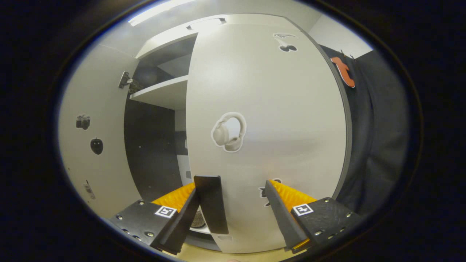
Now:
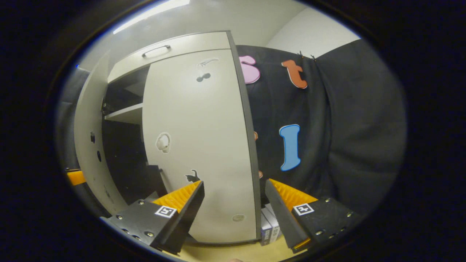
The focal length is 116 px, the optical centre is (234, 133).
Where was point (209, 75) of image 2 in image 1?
[293, 47]
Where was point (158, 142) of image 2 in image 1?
[218, 129]
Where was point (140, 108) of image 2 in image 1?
[183, 82]
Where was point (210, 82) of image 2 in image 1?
[296, 55]
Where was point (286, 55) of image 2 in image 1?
[331, 52]
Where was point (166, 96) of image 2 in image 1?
[236, 61]
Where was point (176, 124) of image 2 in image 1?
[255, 102]
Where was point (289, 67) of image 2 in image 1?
[338, 64]
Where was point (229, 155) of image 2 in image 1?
[325, 157]
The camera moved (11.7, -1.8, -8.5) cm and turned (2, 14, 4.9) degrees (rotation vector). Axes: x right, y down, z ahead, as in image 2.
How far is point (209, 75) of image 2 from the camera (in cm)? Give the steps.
Match in image 1: (293, 47)
Lens distortion: too large to triangulate
Depth by eye ≈ 24.9 cm
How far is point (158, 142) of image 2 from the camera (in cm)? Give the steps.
Match in image 1: (218, 129)
Lens distortion: too large to triangulate
Depth by eye ≈ 22.7 cm
